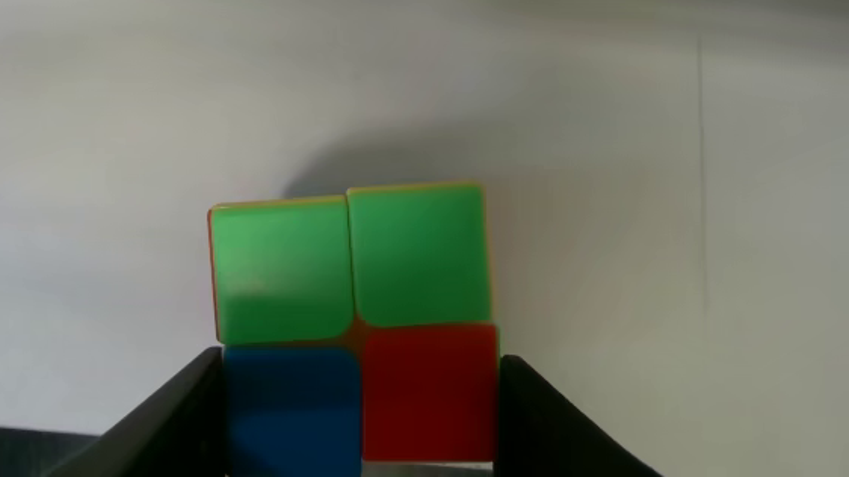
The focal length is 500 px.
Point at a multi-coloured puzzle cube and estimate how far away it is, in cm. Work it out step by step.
Pixel: (351, 273)
Edge pixels: (225, 344), (490, 318)
Size in pixels = √((490 − 225)² + (344 − 318)²) = 266 px
True size ≈ 4.8 cm
Distance = focal length × true size / size in pixels = 500 × 4.8 / 266 = 9.0 cm
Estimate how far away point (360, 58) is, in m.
0.18
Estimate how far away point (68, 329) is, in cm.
15.3
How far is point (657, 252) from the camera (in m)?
0.17
